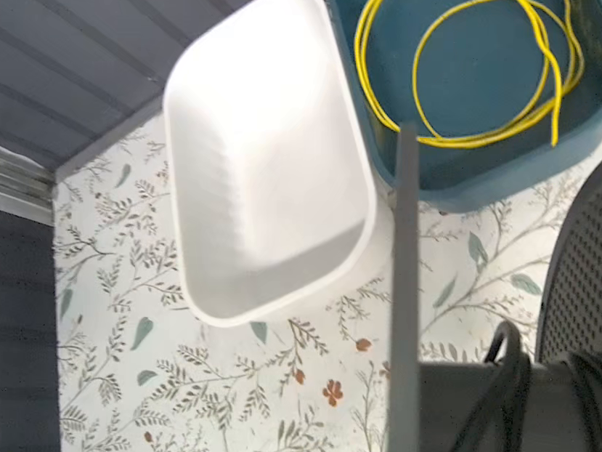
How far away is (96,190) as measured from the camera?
58.2 cm

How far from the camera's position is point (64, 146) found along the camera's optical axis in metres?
0.65

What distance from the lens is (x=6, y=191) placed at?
641 mm

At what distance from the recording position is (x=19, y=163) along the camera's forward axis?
652 millimetres

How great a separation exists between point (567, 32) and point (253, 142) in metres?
0.28

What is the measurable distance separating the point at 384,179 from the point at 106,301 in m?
0.33

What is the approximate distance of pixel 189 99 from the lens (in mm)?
463

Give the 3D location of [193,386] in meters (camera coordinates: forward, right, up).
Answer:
(0.433, -0.085, -0.127)

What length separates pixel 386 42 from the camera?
414 millimetres

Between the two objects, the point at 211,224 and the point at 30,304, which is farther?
the point at 30,304

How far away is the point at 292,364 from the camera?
0.39 metres

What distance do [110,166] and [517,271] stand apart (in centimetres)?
44.7

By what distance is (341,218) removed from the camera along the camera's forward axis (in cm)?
39.6

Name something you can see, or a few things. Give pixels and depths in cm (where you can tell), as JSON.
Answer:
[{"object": "thin yellow wire", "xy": [558, 76]}, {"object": "white rectangular plastic bin", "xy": [264, 167], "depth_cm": 45.6}]

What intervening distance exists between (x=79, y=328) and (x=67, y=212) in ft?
0.43

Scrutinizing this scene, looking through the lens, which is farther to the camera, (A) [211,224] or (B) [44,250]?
(B) [44,250]

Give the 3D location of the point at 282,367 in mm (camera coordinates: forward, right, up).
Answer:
(389, -11, -104)
